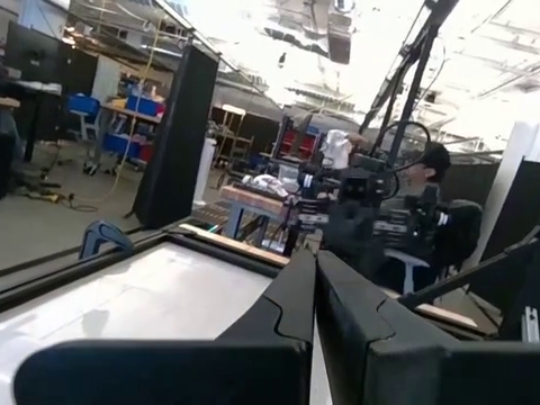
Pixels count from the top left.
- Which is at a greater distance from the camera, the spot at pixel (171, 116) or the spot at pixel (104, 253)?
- It would be the spot at pixel (171, 116).
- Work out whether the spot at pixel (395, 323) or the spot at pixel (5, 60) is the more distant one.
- The spot at pixel (5, 60), it's more distant.
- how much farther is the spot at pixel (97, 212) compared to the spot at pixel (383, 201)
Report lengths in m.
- The spot at pixel (97, 212) is 3.124 m farther back.
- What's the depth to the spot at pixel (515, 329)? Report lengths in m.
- Looks like 0.667 m.
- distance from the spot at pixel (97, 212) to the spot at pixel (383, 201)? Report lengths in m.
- About 3.669 m.
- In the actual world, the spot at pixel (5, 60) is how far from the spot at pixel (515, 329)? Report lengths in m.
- ~4.769 m
